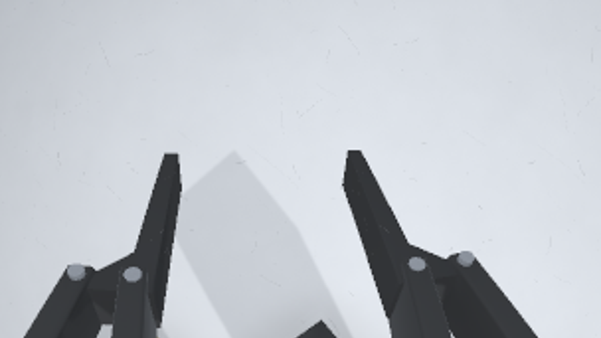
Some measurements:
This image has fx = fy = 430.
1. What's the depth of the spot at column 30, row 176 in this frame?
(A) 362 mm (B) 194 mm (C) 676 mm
A
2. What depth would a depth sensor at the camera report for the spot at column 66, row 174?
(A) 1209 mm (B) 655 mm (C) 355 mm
C
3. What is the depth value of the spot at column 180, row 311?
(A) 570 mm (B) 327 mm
B
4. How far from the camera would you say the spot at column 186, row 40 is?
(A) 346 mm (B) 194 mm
A
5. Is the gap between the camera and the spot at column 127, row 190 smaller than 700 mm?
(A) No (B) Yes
B
